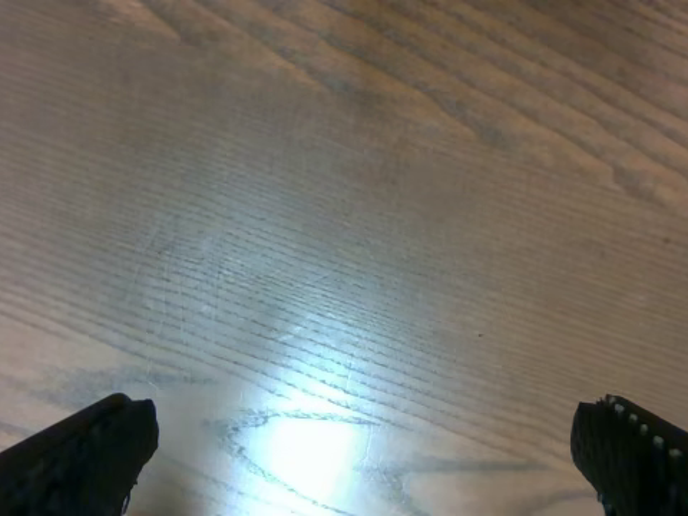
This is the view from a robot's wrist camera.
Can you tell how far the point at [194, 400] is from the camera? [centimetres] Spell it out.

Twenty-nine centimetres

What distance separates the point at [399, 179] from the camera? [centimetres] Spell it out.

Twenty-five centimetres

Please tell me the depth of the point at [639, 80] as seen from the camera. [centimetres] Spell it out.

Twenty-four centimetres

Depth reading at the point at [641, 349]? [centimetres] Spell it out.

Twenty-eight centimetres

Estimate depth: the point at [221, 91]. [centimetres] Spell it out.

Twenty-four centimetres

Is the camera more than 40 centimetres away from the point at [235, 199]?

No

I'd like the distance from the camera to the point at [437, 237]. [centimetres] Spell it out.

Twenty-six centimetres

